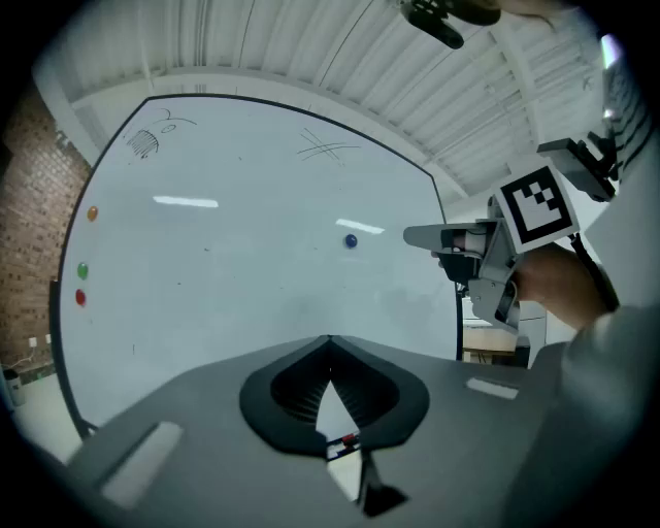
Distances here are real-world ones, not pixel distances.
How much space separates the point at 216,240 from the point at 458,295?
2.575ft

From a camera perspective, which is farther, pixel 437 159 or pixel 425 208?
pixel 437 159

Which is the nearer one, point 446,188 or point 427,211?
point 427,211

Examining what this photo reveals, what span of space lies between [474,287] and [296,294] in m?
0.272

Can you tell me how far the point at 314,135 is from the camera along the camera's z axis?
36.3 cm

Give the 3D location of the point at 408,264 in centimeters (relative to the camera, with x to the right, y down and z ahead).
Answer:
(22.1, 0.3, 41.1)

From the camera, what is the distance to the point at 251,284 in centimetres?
23.6

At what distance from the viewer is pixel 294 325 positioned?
25.2 cm

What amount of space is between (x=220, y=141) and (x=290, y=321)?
40.7cm

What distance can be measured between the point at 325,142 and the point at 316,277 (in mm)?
378

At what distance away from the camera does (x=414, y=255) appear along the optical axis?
0.431m

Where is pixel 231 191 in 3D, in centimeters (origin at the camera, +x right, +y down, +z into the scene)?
(-18.5, -13.5, 24.7)

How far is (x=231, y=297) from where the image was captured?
219 mm

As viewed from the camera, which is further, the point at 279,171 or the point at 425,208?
the point at 425,208

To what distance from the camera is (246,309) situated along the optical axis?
0.739 ft

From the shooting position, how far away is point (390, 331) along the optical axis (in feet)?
1.103

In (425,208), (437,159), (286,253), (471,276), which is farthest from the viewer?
(437,159)

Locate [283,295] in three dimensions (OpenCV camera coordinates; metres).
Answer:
(-0.080, 0.055, 0.255)

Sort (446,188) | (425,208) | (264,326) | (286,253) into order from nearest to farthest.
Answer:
(264,326), (286,253), (425,208), (446,188)

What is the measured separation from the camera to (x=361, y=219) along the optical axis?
0.367m

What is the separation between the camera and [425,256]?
0.457 meters

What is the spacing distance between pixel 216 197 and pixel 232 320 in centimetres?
21.7
